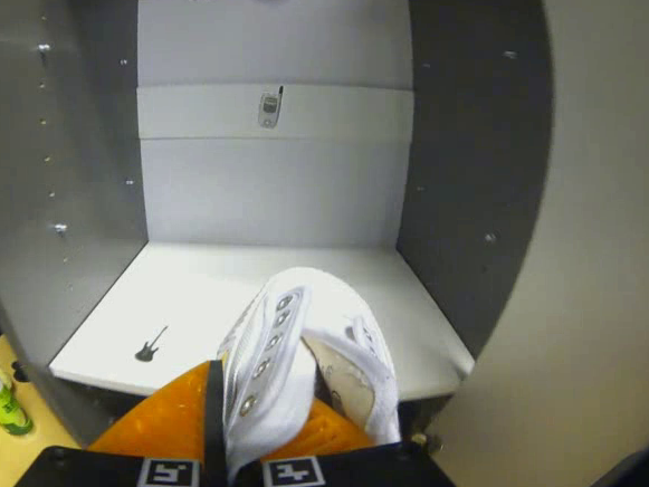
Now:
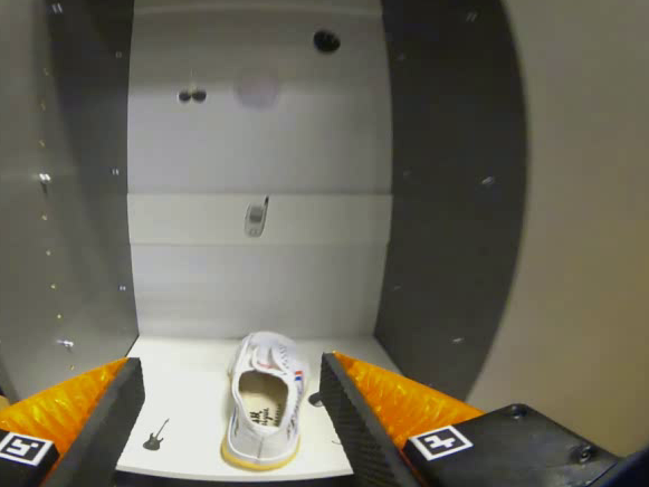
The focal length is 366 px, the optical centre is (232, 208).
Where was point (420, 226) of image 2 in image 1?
[442, 118]
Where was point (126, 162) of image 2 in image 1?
[137, 59]
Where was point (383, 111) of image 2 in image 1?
[400, 10]
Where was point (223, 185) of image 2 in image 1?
[236, 76]
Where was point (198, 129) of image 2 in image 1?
[210, 23]
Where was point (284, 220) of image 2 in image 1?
[299, 111]
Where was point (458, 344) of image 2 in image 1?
[490, 243]
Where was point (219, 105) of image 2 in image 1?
[231, 2]
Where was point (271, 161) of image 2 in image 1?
[286, 54]
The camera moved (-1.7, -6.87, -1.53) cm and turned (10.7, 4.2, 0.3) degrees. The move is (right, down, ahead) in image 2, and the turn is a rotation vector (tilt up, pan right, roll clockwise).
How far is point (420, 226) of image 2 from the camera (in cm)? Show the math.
Match in image 1: (442, 118)
Lens distortion: too large to triangulate
Depth ≈ 37.6 cm
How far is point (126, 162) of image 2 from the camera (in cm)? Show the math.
Match in image 1: (137, 59)
Lens distortion: too large to triangulate
Depth ≈ 46.9 cm
